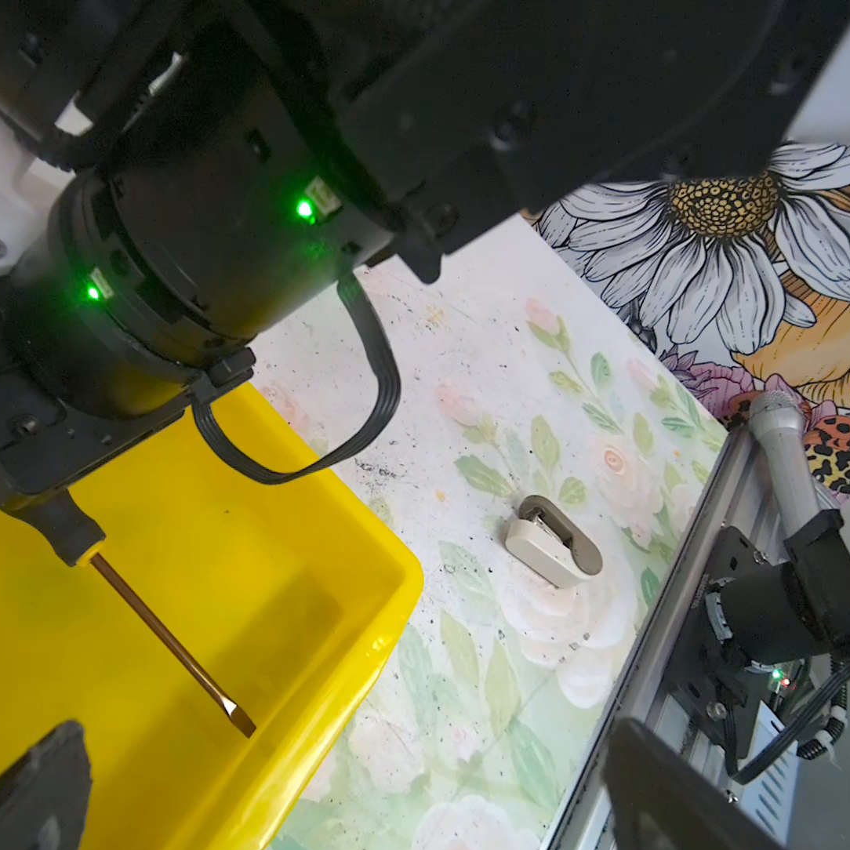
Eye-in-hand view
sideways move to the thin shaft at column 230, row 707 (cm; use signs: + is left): 6
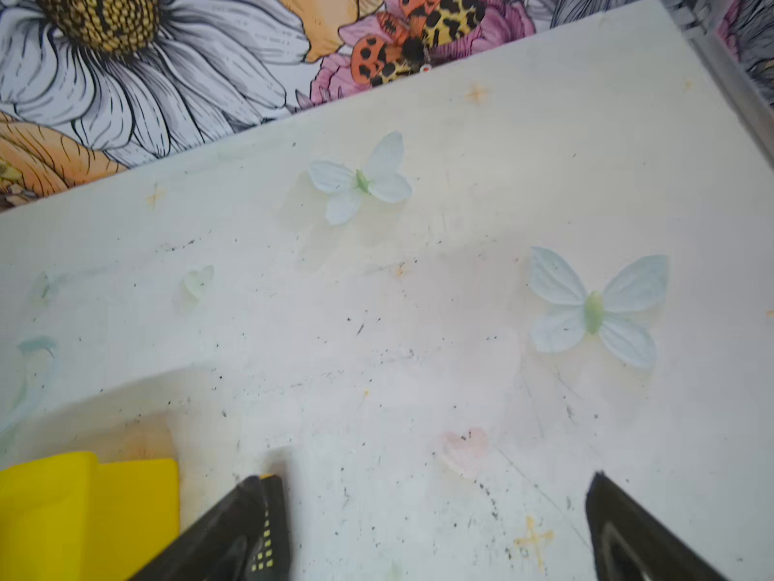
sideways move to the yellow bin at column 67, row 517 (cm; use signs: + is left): 21
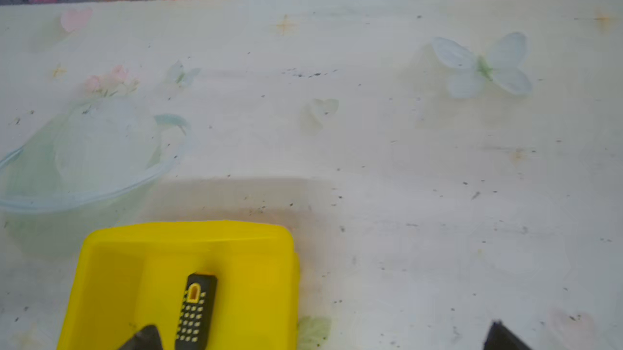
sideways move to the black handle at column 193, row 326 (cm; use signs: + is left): 11
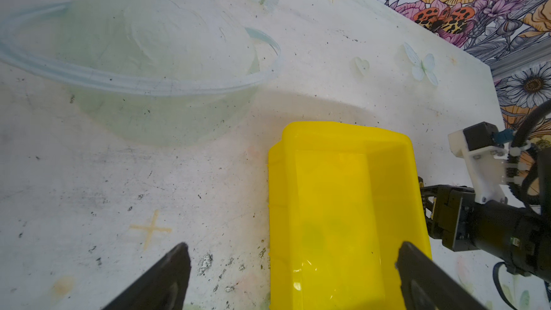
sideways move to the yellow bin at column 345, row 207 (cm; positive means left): -7
